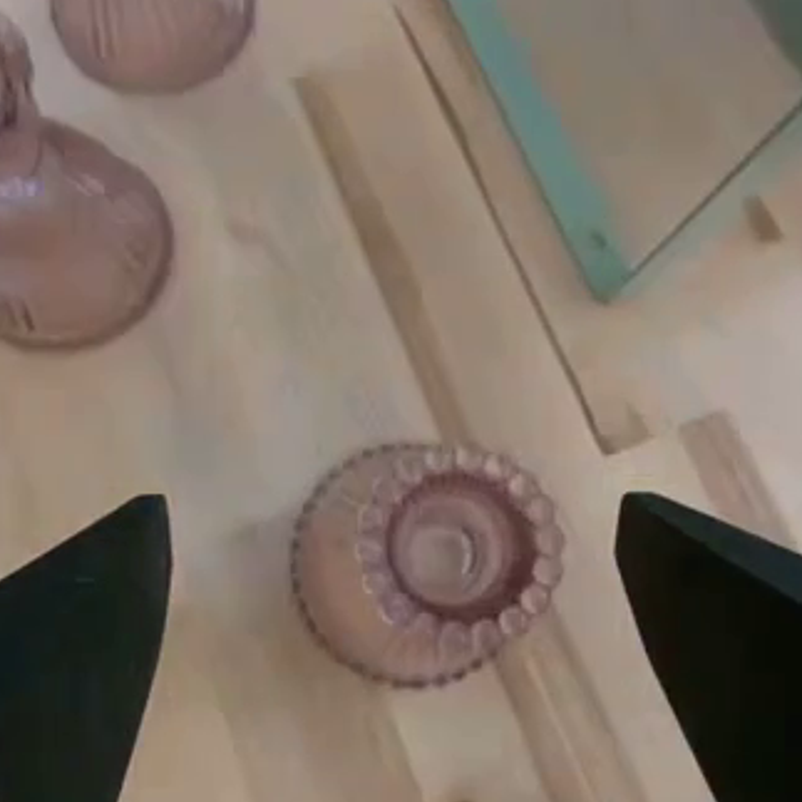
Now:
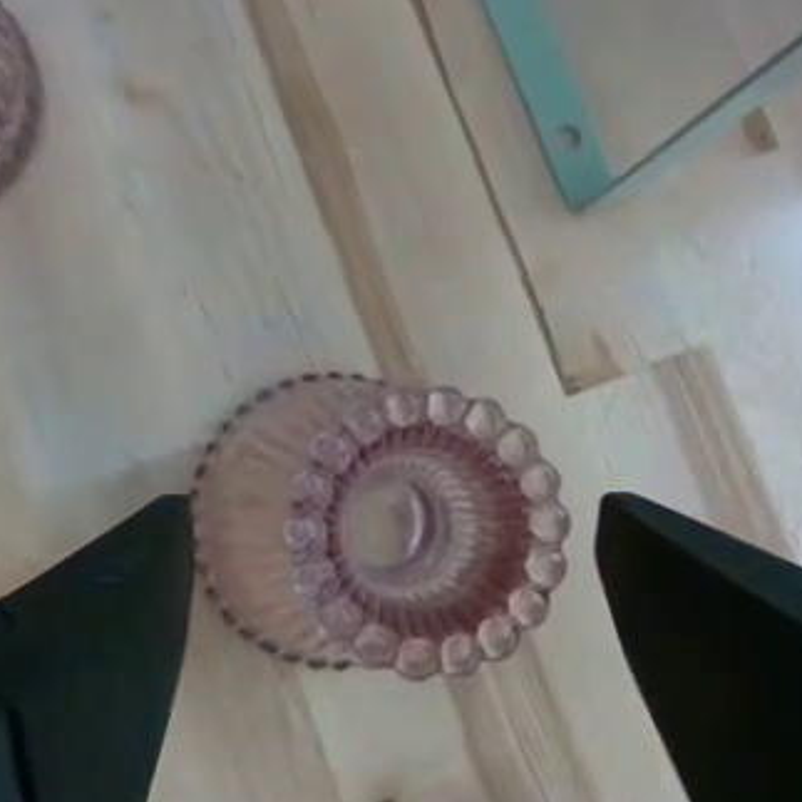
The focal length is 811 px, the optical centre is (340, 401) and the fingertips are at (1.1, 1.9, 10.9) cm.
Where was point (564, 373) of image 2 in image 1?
[601, 437]
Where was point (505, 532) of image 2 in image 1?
[519, 550]
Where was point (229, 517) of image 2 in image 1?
[322, 558]
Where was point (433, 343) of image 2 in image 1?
[486, 416]
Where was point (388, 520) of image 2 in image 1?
[444, 550]
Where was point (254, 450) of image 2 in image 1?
[341, 504]
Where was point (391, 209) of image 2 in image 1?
[447, 309]
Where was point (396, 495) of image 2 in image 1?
[447, 531]
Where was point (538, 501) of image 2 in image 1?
[540, 525]
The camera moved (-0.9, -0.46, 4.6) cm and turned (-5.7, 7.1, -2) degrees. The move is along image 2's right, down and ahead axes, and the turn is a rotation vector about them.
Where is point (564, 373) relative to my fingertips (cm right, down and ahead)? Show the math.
Same point in image 1: (601, 437)
Lens distortion: small
Corrected for the turn = (601, 437) rotated by (5.7, -7.1, 2) degrees = (494, 363)
Disparity in x = 494 - 564 = -70 px
Pixels from centre = 494 - 340 = 154 px
Depth = (focal length * move right - pixels from centre * move ahead) / disparity = (811 * (-0.9) - 154 * 4.6) / (-70) = (-729.9 - 708.4) / (-70) = -1438.3 / (-70) = 20.5 cm
Right of the camera = (x - centre x) * depth / focal length = (564 - 340) * 20.5 / 811 = 5.7 cm
Down from the camera = (y - centre y) * depth / focal length = (373 - 401) * 20.5 / 811 = -0.7 cm
From the fingertips = (right, down, depth) - fingertips = (5.7, -0.7, 20.5) - (1.1, 1.9, 10.9) = (4.6, -2.6, 9.6) cm
If I closed now, would that point be between the fingertips? no
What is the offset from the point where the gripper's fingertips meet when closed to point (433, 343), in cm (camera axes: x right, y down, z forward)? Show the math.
Same point in image 1: (486, 416)
Lens distortion: small
Corrected for the turn = (486, 416) rotated by (5.7, -7.1, 2) degrees = (385, 339)
Disparity in x = 385 - 433 = -48 px
Pixels from centre = 385 - 340 = 45 px
Depth = (focal length * move right - pixels from centre * move ahead) / disparity = (811 * (-0.9) - 45 * 4.6) / (-48) = (-729.9 - 207) / (-48) = -936.9 / (-48) = 19.5 cm
Right of the camera = (x - centre x) * depth / focal length = (433 - 340) * 19.5 / 811 = 2.2 cm
Down from the camera = (y - centre y) * depth / focal length = (343 - 401) * 19.5 / 811 = -1.4 cm
From the fingertips = (right, down, depth) - fingertips = (2.2, -1.4, 19.5) - (1.1, 1.9, 10.9) = (1.1, -3.3, 8.6) cm
If I closed now, would that point be between the fingertips? no
